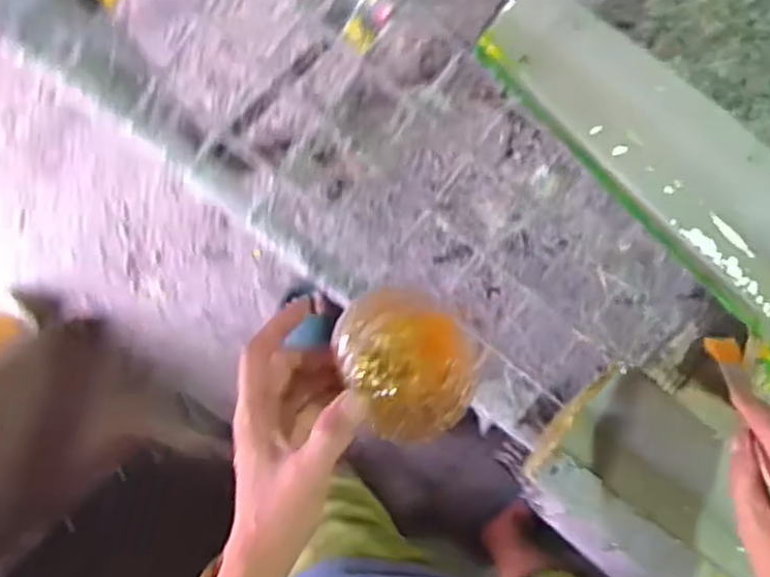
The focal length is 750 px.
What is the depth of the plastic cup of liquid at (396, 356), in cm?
45.5
